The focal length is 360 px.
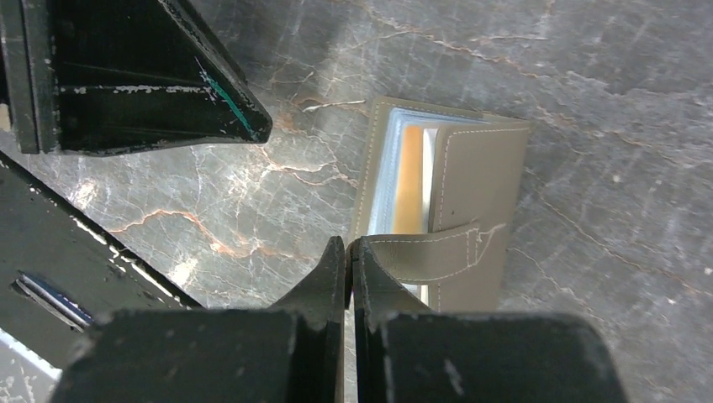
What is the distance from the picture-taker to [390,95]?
0.197m

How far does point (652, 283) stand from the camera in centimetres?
20.0

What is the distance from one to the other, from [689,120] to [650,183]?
0.034 metres

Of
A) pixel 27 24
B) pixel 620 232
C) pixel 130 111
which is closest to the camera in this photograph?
pixel 27 24

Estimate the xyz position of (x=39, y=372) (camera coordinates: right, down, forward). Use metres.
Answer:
(-0.239, 0.129, 0.274)

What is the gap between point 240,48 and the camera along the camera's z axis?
0.202 meters

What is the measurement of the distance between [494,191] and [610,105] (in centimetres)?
7.7

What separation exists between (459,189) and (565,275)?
0.342 ft

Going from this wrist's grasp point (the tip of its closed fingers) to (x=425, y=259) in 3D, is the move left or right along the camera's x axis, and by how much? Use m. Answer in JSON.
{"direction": "right", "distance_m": 0.031}

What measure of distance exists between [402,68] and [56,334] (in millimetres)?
302

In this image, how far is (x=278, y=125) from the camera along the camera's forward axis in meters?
0.209

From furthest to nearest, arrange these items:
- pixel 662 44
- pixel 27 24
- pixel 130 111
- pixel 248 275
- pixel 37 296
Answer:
1. pixel 37 296
2. pixel 248 275
3. pixel 662 44
4. pixel 130 111
5. pixel 27 24

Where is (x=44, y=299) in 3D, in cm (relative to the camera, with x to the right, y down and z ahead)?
(-22.0, 6.9, 25.6)

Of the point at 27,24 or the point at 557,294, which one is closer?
the point at 27,24

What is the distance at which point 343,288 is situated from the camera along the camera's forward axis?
94 mm

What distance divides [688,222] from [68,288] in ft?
1.273

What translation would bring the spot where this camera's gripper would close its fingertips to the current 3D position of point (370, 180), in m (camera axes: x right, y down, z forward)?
(0.011, -0.030, 0.059)

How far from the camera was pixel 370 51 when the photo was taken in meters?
0.193

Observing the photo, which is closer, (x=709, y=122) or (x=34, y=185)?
(x=709, y=122)

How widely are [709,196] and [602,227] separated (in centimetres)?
5.2

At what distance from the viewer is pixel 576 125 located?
18.7 centimetres

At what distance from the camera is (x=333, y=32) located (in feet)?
0.634

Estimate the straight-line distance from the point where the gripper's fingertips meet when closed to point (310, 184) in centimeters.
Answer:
7.5

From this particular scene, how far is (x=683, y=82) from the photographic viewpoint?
6.94 inches

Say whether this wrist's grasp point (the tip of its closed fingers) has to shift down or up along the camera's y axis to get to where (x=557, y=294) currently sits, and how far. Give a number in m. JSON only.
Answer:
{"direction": "down", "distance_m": 0.036}

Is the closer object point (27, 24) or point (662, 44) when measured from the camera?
point (27, 24)

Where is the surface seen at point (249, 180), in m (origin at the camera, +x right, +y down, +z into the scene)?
(-0.063, -0.014, 0.219)
